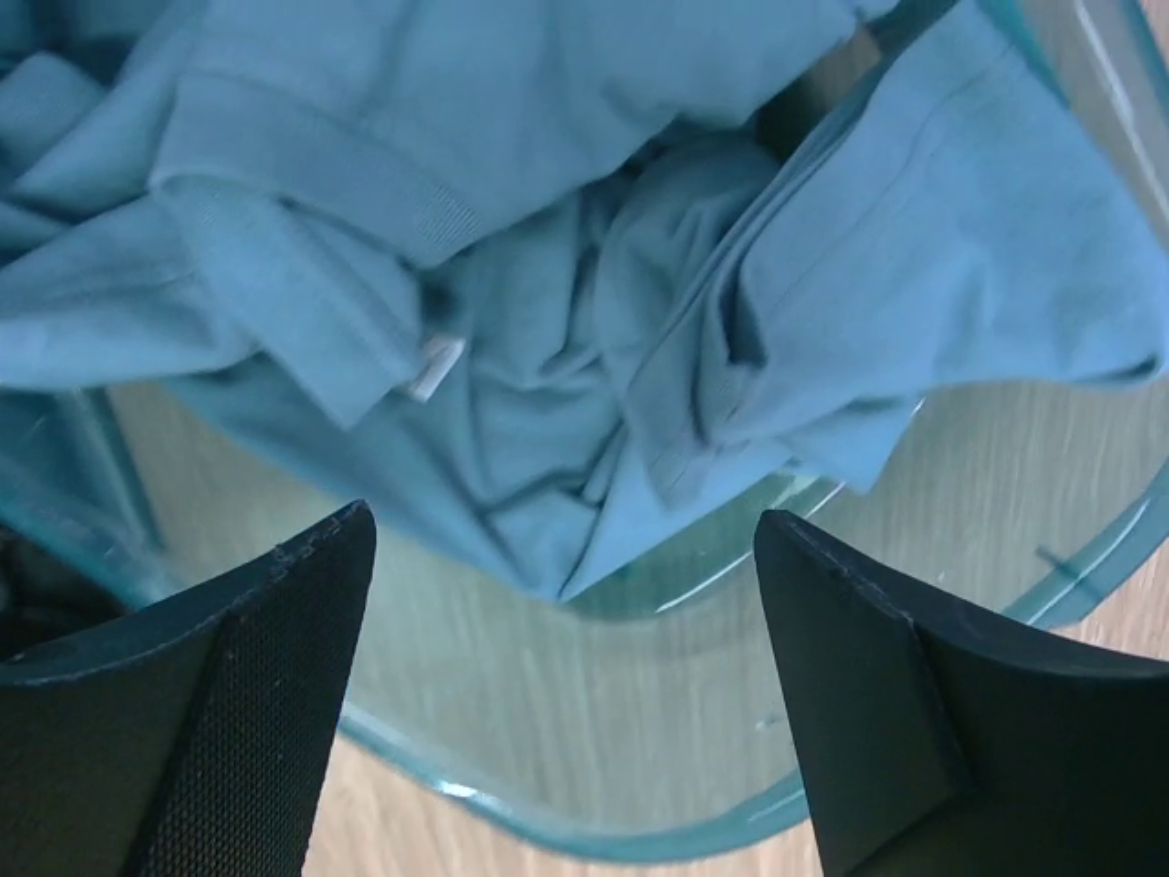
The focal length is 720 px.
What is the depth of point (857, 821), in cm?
10.1
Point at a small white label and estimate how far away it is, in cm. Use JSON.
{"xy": [441, 348], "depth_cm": 20.5}
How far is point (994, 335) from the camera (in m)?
0.192
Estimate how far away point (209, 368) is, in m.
0.175
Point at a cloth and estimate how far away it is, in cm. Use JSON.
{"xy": [305, 190], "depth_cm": 15.4}
